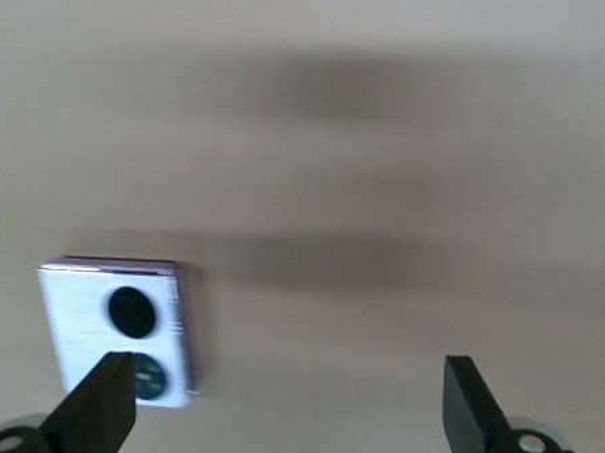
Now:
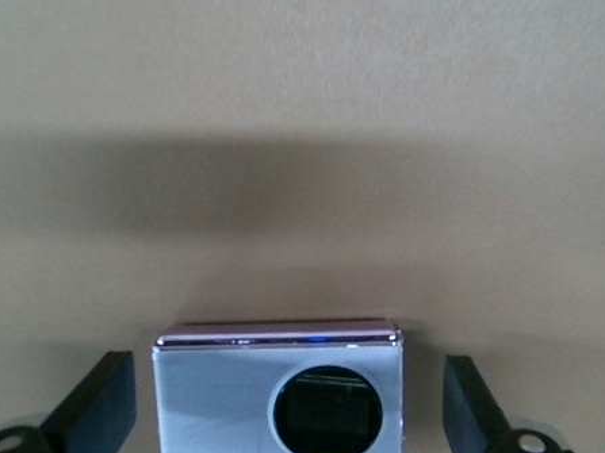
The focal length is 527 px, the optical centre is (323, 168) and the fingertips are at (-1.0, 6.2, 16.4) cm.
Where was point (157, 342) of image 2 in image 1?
[41, 268]
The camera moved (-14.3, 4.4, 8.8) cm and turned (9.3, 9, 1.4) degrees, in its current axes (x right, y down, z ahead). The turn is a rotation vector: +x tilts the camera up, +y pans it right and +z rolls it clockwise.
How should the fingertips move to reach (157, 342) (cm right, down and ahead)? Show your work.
Match in image 1: (41, 268)
Lens distortion: small
With the camera's turn undone = (41, 268) rotated by (-9.3, -9, -1.4) degrees = (-91, 386)
Parallax in x = -91 - 157 = -248 px
Pixels from centre = -91 - 323 = -414 px
Depth = (focal length * move right - pixels from centre * move ahead) / parallax = (527 * (-14.3) - (-414) * 8.8) / (-248) = (-7536.1 - (-3643.2)) / (-248) = -3892.9 / (-248) = 15.7 cm
Right of the camera = (x - centre x) * depth / focal length = (157 - 323) * 15.7 / 527 = -4.9 cm
Down from the camera = (y - centre y) * depth / focal length = (342 - 168) * 15.7 / 527 = 5.2 cm
Offset = (right, down, depth) - fingertips = (-4.9, 5.2, 15.7) - (-1.0, 6.2, 16.4) = (-3.9, -1.0, -0.7) cm
Would the fingertips close on that exact spot? maybe
